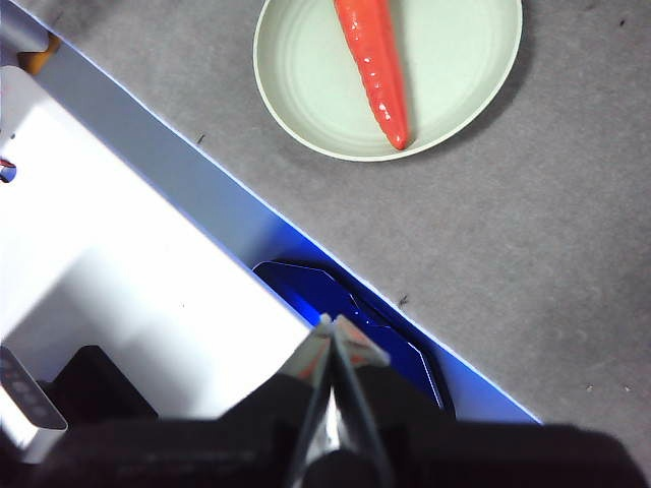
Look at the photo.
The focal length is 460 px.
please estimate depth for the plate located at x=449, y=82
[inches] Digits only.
13.5
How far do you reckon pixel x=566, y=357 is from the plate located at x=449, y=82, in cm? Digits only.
20.8
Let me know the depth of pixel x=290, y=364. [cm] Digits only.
10.1
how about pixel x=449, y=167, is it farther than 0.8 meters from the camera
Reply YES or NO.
NO
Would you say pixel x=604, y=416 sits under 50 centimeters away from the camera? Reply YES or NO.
YES
